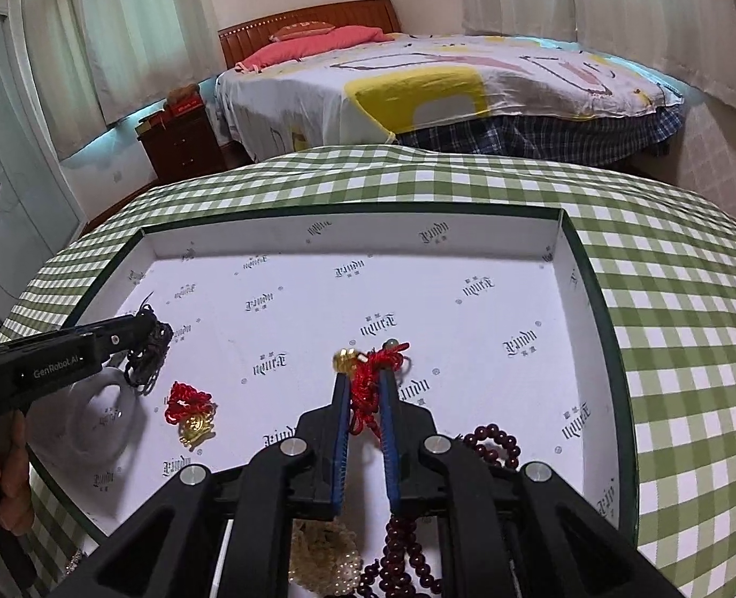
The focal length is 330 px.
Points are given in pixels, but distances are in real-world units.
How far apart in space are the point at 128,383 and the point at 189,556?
159 mm

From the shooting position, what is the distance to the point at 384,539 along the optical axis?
0.096m

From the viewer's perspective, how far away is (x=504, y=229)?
0.173 m

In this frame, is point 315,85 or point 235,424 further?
point 315,85

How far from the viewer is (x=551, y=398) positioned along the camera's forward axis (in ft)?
0.401

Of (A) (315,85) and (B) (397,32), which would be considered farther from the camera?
(B) (397,32)

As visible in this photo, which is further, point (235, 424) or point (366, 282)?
point (366, 282)

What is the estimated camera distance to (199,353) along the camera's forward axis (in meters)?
0.172

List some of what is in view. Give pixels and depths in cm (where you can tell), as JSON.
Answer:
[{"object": "red knotted charm", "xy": [374, 374]}, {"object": "bed", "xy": [428, 80], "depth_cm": 36.8}, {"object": "pale bangle", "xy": [101, 417]}]

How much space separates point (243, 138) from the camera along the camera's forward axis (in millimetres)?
1306

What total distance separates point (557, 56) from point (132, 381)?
1.195 m

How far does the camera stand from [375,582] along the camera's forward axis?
3.24 inches

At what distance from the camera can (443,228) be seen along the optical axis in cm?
18.4

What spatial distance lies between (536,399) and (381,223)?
0.422ft

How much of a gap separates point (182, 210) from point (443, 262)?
11.61 inches

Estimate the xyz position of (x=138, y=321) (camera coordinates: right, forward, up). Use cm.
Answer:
(-14.2, 16.7, -1.4)

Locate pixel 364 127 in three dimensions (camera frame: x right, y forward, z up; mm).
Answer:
(-4, 368, 213)

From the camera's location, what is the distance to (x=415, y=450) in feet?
0.251
